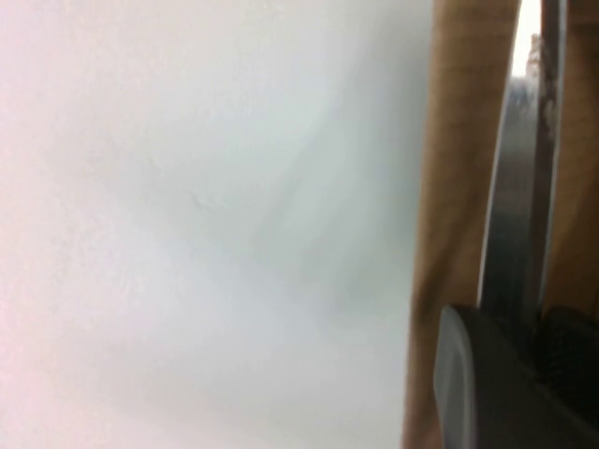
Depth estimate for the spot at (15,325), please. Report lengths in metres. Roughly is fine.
Approximately 0.19 metres.
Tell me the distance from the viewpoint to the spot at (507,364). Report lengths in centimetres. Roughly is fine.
Approximately 9 centimetres.
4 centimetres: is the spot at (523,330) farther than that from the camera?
Yes.
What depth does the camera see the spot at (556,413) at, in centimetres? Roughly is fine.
Approximately 7 centimetres.
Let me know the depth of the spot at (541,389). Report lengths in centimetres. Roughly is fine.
Approximately 8 centimetres.
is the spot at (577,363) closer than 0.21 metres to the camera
Yes.
